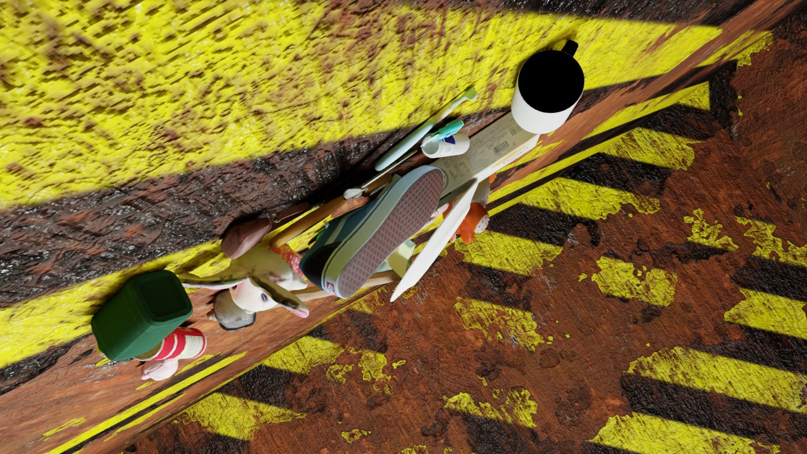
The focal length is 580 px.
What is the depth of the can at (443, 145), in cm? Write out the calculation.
Edge pixels: (423, 154), (469, 139)
Actual span parallel to the image plane ≈ 6.5 cm
Span in the image = √((469 - 423)² + (154 - 139)²) = 48 px
Depth = focal length × actual span / span in the image = 580 × 6.5 / 48 = 78.5 cm
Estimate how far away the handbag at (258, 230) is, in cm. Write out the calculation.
Edge pixels: (226, 256), (307, 202)
Actual span parallel to the image plane ≈ 11.3 cm
Span in the image = √((307 - 226)² + (256 - 202)²) = 97 px
Depth = focal length × actual span / span in the image = 580 × 11.3 / 97 = 67.6 cm
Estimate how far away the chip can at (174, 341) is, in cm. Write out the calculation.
Edge pixels: (134, 357), (201, 354)
Actual span parallel to the image plane ≈ 10.1 cm
Span in the image = √((201 - 134)² + (357 - 354)²) = 67 px
Depth = focal length × actual span / span in the image = 580 × 10.1 / 67 = 87.4 cm
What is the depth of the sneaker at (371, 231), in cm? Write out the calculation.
Edge pixels: (315, 285), (437, 167)
Actual span parallel to the image plane ≈ 22.4 cm
Span in the image = √((437 - 315)² + (285 - 167)²) = 170 px
Depth = focal length × actual span / span in the image = 580 × 22.4 / 170 = 76.4 cm
